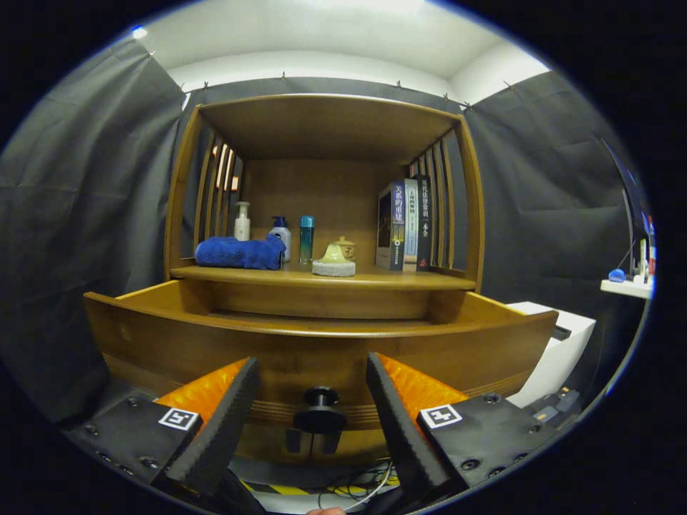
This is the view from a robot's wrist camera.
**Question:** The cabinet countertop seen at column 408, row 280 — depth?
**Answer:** Approx. 15.6 inches.

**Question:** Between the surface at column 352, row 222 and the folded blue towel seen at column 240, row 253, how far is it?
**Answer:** Approx. 16.1 inches.

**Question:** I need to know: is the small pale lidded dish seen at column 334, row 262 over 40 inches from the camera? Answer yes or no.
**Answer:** No.

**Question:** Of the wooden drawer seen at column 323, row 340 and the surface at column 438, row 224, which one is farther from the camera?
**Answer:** The surface at column 438, row 224.

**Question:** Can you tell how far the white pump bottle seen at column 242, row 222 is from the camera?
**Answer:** Approx. 24.1 inches.

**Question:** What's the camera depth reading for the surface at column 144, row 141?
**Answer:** Approx. 29.1 inches.

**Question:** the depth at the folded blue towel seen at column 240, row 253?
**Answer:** Approx. 16.2 inches.

